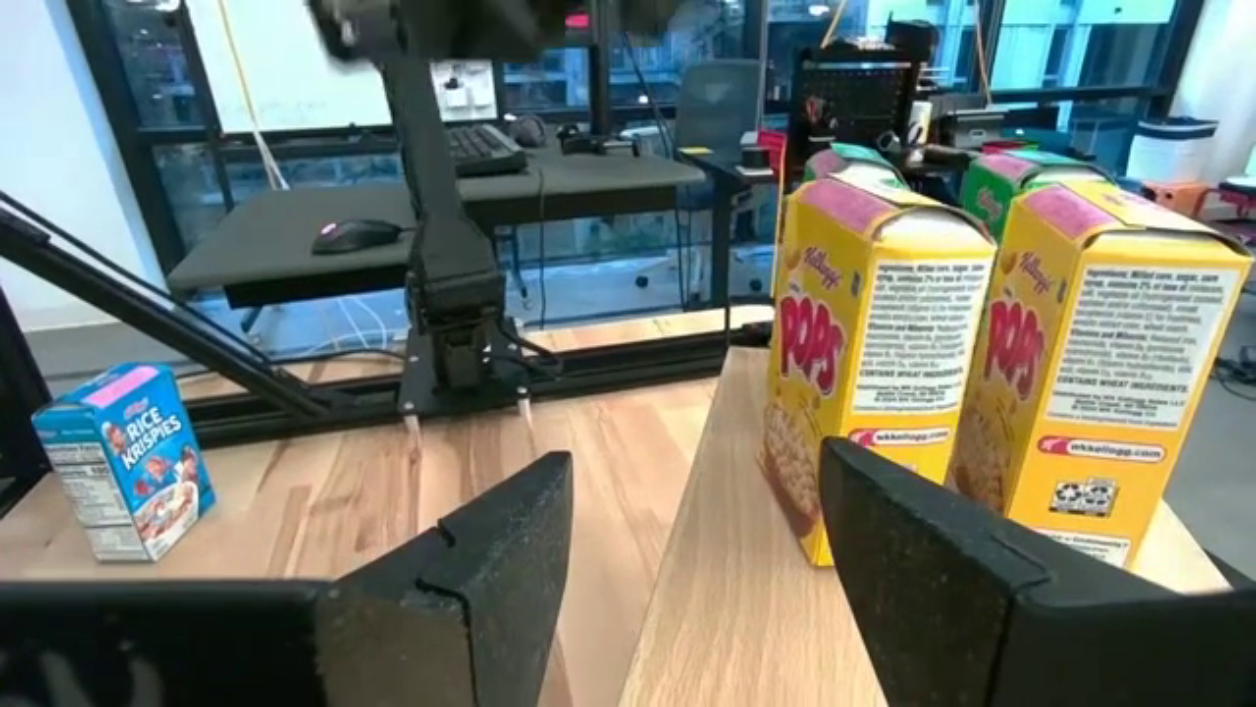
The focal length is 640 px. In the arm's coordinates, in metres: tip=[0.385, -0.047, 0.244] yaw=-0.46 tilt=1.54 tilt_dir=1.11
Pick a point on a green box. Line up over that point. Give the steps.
Green box: at (1009, 173)
Spot straight below the gripper: below the image
Gap right in the image ≈ 0.146 m
Gap up in the image ≈ 0.189 m
Image right, in the arm's axes = (cos(yaw), sin(yaw)) = (cos(-0.46), sin(-0.46)) = (0.896, -0.444)
Image up, in the arm's axes = (-sin(yaw), cos(yaw)) = (0.444, 0.896)
Move = gap right * image right + gap up * image up = 0.146 * (0.896, -0.444) + 0.189 * (0.444, 0.896) = (0.215, 0.105) m
Goal = tip + move = (0.385, -0.047) + (0.215, 0.105) = (0.600, 0.058) m
Length of the move = sqrt(0.215^2 + 0.105^2) = 0.239 m
Lined up to begin with (within 0.02 m)? 0.239 >= 0.02, so no
